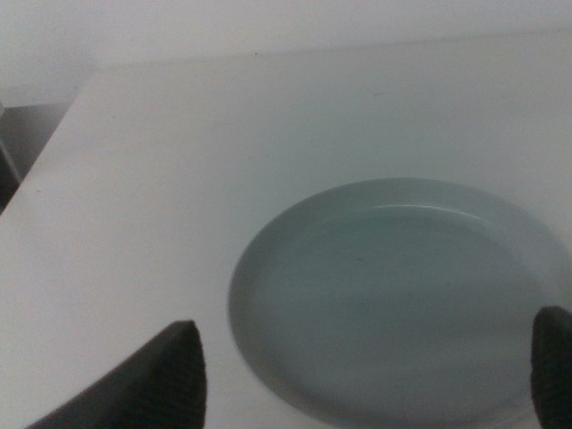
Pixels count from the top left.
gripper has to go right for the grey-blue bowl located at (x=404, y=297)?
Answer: Yes
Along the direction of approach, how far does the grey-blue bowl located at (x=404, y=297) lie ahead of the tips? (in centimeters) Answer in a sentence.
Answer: The forward distance from the fingertips along the approach axis to the grey-blue bowl located at (x=404, y=297) is 16.8 cm.
